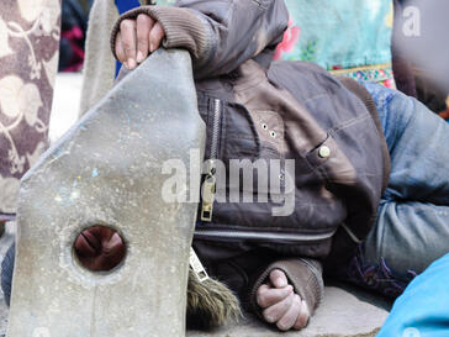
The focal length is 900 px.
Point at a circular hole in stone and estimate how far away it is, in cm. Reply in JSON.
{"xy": [99, 248], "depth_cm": 120.0}
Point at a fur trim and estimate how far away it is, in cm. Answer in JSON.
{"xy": [210, 304], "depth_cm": 124.6}
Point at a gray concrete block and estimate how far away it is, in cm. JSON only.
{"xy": [122, 205], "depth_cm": 111.8}
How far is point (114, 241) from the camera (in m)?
1.20
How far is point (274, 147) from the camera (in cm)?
128.2
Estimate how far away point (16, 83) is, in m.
1.70
